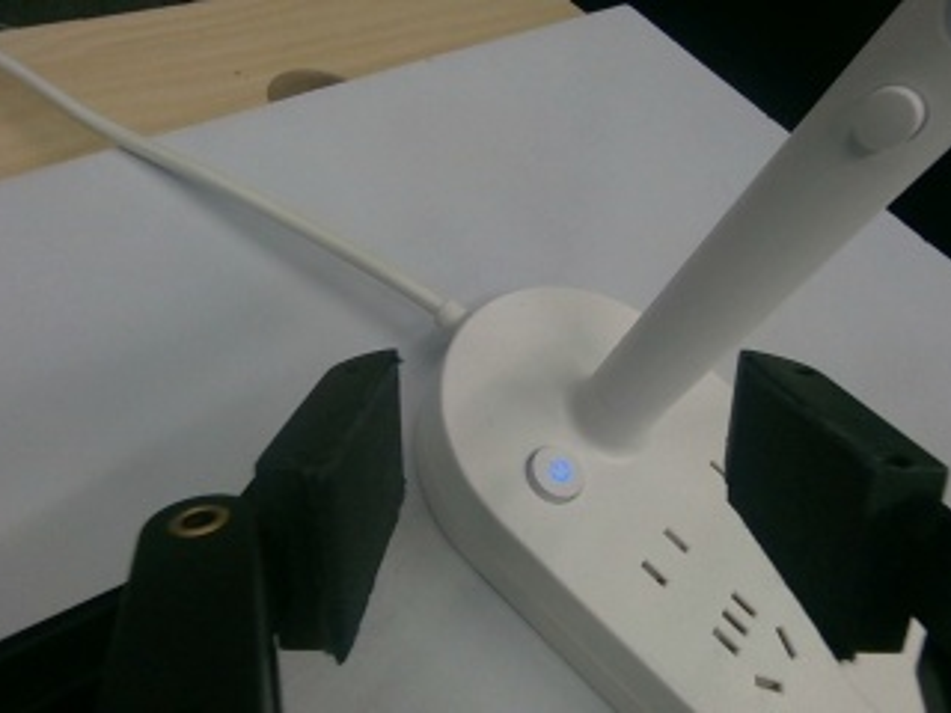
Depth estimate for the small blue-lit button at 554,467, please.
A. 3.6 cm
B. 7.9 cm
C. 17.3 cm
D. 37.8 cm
C.
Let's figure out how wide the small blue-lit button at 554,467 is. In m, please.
0.015 m
